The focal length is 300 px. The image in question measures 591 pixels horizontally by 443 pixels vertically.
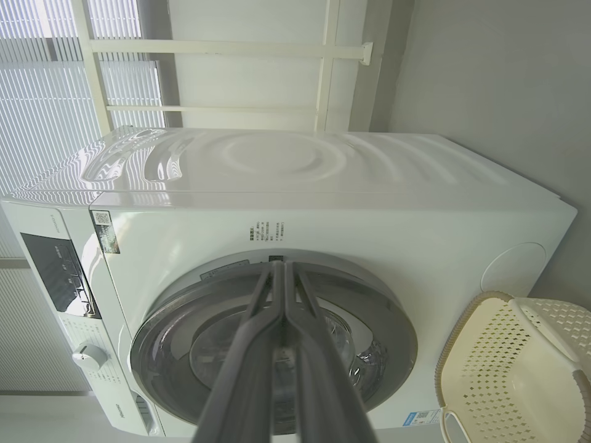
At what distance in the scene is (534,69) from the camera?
58.6 cm

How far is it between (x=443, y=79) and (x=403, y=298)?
668mm

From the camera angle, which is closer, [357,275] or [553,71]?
[357,275]

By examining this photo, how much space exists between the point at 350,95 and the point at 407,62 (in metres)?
0.322

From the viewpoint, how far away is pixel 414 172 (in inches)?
22.22

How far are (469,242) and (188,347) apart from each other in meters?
0.475

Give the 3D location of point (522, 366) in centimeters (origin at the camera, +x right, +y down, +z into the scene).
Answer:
(42.8, 27.4, 57.0)

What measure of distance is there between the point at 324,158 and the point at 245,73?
2.993ft

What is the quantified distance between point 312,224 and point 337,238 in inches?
1.73

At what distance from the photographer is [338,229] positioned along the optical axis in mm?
430

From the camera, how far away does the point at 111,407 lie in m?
0.585

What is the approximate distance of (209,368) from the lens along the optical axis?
530mm

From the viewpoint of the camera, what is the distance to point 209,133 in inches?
28.33

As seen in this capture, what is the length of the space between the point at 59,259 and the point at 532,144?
2.693 feet

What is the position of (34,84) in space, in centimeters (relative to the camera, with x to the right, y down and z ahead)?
(-114.6, -60.5, 126.0)

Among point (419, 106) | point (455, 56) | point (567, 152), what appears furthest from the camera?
point (419, 106)

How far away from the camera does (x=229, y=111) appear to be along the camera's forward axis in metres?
1.355

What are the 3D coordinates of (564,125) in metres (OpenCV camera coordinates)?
(0.442, -0.157, 0.526)

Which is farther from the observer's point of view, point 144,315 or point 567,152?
point 567,152

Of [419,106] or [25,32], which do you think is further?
[25,32]

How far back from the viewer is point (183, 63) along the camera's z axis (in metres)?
1.275

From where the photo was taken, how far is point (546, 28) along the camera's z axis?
56.0 centimetres

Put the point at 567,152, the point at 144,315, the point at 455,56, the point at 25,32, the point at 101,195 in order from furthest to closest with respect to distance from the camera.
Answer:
the point at 25,32 > the point at 455,56 > the point at 567,152 > the point at 144,315 > the point at 101,195
